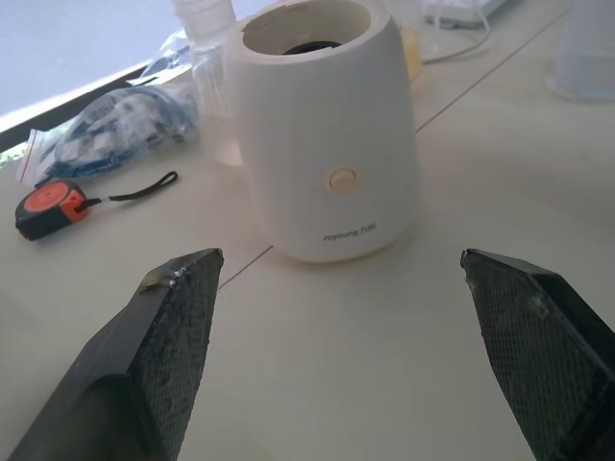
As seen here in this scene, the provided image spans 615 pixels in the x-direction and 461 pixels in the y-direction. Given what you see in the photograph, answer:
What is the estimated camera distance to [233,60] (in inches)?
8.51

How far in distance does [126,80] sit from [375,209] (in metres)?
0.641

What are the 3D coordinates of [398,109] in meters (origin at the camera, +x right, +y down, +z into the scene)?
(0.055, -0.073, 0.226)

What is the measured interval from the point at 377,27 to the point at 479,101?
24.9 centimetres

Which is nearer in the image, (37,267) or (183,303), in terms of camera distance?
(183,303)

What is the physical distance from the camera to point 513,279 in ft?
0.251

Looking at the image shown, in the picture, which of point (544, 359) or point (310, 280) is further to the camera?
point (310, 280)

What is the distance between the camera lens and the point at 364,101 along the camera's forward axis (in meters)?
0.212

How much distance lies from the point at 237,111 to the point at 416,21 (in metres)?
0.289

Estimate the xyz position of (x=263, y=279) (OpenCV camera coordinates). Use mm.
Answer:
(-32, 38, 296)

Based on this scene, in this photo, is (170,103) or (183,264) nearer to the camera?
(183,264)

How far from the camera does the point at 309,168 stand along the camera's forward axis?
0.232 metres

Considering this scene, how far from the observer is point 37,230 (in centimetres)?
38.4

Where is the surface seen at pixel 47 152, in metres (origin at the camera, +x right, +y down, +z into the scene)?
(-0.316, -0.097, 0.461)

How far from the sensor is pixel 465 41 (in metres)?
0.487

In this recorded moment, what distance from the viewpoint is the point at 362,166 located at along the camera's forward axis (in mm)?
233

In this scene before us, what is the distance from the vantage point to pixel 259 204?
0.273 metres

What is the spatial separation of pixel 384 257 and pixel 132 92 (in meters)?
0.384

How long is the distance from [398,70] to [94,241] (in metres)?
0.318

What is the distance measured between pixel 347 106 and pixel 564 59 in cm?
36.4

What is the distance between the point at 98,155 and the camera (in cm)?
44.2

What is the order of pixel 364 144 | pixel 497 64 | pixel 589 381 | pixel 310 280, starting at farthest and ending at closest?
pixel 497 64
pixel 310 280
pixel 364 144
pixel 589 381

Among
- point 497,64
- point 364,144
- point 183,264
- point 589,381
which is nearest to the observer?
point 589,381
